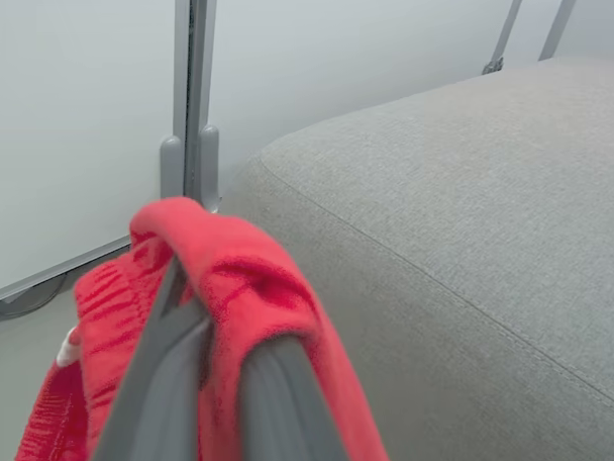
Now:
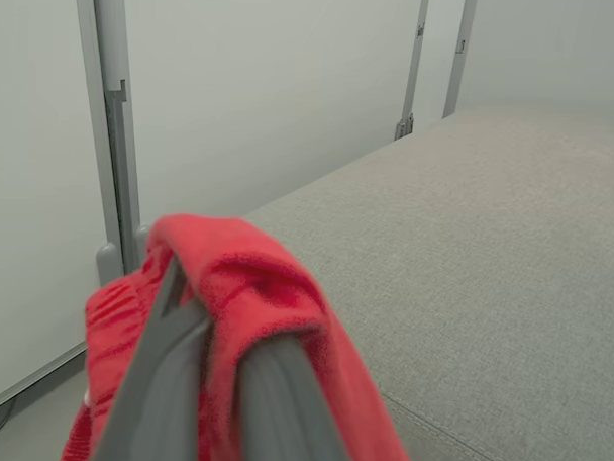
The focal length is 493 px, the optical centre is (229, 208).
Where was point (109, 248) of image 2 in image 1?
[174, 141]
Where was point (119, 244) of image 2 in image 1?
[184, 139]
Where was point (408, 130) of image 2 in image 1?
[497, 69]
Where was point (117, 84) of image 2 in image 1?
out of view
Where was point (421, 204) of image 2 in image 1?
[521, 129]
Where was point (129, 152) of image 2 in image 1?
[208, 42]
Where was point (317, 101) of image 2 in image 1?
[406, 24]
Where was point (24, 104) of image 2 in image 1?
out of view
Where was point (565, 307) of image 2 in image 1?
out of view
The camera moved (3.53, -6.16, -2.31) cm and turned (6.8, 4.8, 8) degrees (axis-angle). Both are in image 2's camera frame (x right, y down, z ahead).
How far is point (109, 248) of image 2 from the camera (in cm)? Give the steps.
Same point in image 1: (174, 141)
Lens distortion: small
Without the rotation = (174, 141) rotated by (-6.8, -4.8, -8) degrees = (128, 210)
Disparity in y = 210 - 248 = -38 px
Pixels from centre = 210 - 208 = 2 px
Depth = (focal length * move down - pixels from centre * move ahead) / disparity = (493 * (-6.16) - 2 * (-2.31)) / (-38) = (-3036.88 - (-4.62)) / (-38) = -3032.26 / (-38) = 79.8 cm
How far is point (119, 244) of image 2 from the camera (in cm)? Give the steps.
Same point in image 1: (184, 139)
Lens distortion: small
Without the rotation = (184, 139) rotated by (-6.8, -4.8, -8) degrees = (137, 207)
Disparity in y = 207 - 244 = -37 px
Pixels from centre = 207 - 208 = -1 px
Depth = (focal length * move down - pixels from centre * move ahead) / disparity = (493 * (-6.16) - (-1) * (-2.31)) / (-37) = (-3036.88 - 2.31) / (-37) = -3039.19 / (-37) = 82.1 cm
